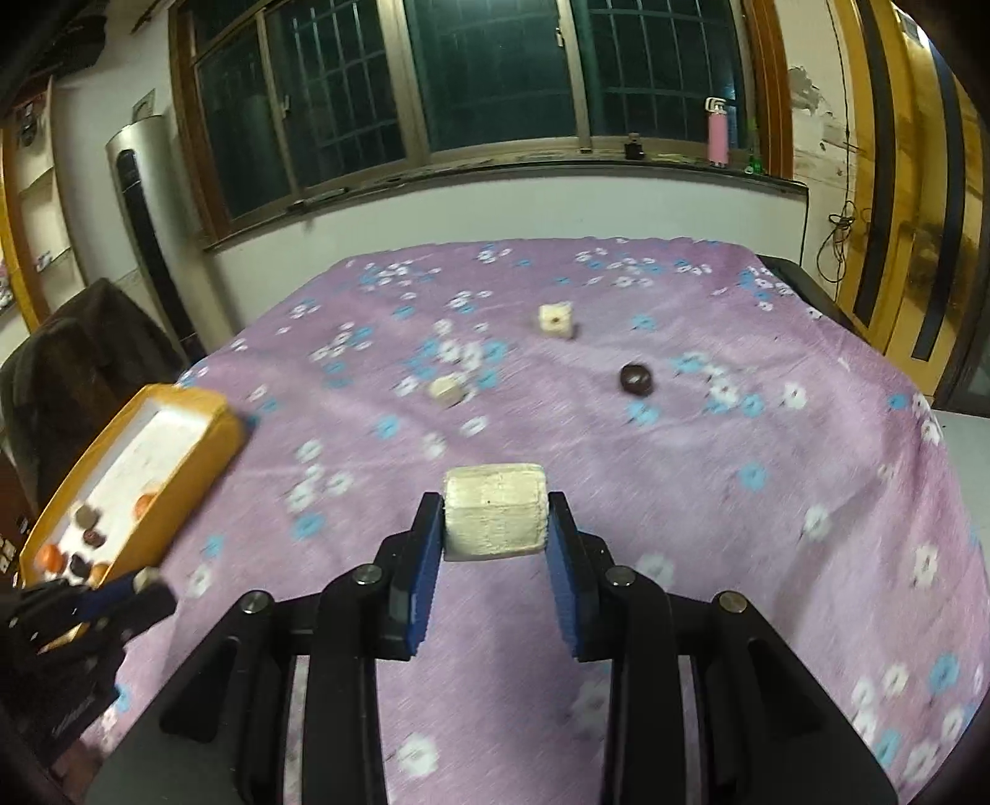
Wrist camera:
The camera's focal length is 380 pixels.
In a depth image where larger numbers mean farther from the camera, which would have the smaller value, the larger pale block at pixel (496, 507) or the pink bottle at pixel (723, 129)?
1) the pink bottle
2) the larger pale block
2)
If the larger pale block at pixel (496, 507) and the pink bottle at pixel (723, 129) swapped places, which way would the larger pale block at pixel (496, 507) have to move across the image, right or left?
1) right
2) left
1)
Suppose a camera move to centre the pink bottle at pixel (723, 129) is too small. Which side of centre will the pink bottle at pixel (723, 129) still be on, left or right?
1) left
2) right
2)
